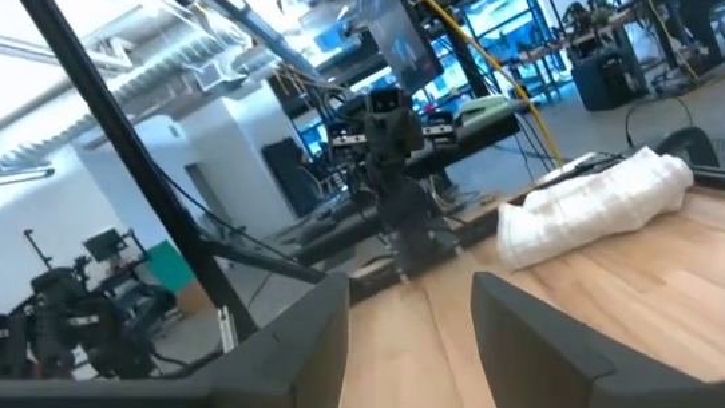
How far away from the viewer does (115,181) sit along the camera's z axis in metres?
4.581

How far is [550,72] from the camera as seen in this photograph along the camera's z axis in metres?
4.869

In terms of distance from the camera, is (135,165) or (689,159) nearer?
(689,159)

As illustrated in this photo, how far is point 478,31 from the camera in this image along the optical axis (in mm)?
4864

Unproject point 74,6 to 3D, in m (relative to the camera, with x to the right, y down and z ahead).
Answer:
(-2.264, -1.556, 3.459)

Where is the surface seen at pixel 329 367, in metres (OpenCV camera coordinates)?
(-0.006, 0.030, 0.080)

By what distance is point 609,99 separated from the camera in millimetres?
4553

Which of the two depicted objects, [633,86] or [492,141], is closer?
[492,141]

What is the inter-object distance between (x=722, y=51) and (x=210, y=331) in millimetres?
5122

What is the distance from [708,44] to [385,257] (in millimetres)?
4742

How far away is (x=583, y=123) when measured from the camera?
4438 millimetres

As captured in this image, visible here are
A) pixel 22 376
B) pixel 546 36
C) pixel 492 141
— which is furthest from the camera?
pixel 546 36

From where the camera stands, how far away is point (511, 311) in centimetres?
8.1

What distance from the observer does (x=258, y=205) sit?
16.613ft

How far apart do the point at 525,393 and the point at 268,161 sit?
4786 millimetres

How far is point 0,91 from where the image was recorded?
12.530 ft

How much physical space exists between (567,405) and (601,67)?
531.1 cm

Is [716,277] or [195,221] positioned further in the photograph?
[195,221]

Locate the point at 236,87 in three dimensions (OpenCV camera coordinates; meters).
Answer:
(-1.445, -1.331, 5.009)

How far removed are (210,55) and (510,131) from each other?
458.6 cm

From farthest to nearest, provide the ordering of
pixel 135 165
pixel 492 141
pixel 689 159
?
pixel 492 141, pixel 135 165, pixel 689 159

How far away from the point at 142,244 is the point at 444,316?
4.628m

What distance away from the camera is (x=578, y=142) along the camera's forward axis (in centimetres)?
393.9
